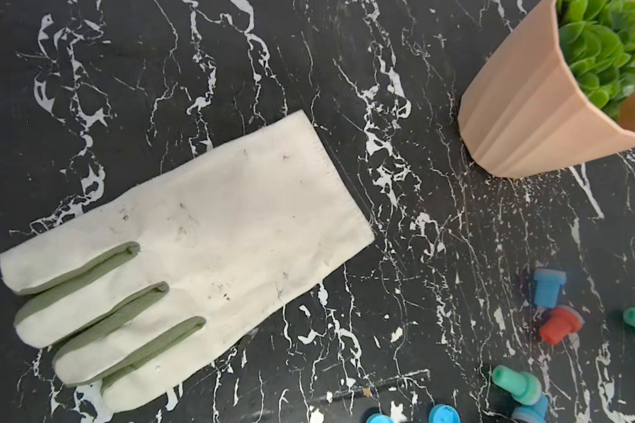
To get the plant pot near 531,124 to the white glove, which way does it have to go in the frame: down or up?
down
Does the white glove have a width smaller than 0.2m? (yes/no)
yes
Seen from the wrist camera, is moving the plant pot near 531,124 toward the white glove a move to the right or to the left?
left
